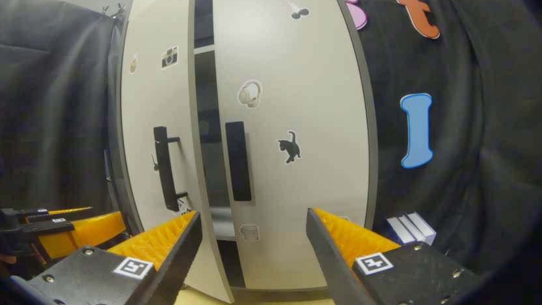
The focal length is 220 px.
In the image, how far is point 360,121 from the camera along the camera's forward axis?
0.336 m

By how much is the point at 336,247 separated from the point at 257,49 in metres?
0.378

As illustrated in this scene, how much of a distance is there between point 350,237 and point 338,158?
0.251 meters

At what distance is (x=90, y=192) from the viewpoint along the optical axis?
586mm

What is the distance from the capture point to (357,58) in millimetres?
319

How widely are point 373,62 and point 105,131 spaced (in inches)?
40.89

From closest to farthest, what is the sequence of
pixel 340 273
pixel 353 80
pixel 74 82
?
1. pixel 340 273
2. pixel 353 80
3. pixel 74 82

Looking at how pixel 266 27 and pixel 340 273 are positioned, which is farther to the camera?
pixel 266 27

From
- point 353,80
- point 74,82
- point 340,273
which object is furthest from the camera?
point 74,82

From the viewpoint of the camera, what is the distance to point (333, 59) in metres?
0.328

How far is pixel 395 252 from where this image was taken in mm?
81

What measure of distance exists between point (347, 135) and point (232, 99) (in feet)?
0.725

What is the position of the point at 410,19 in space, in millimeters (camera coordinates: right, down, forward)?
(587, -567, 543)

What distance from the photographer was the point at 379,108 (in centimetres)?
65.9

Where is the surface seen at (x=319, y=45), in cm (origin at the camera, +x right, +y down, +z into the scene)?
(9.2, -21.5, 32.9)

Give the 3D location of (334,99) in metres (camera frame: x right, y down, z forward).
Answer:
(0.110, -0.100, 0.339)

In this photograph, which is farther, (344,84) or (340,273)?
(344,84)

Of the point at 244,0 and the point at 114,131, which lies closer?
the point at 244,0

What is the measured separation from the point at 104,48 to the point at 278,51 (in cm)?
80.5

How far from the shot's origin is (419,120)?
61.6cm

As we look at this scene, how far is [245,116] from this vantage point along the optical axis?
37.3 centimetres

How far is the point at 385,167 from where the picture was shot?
69.2cm

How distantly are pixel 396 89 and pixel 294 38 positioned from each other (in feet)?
1.637
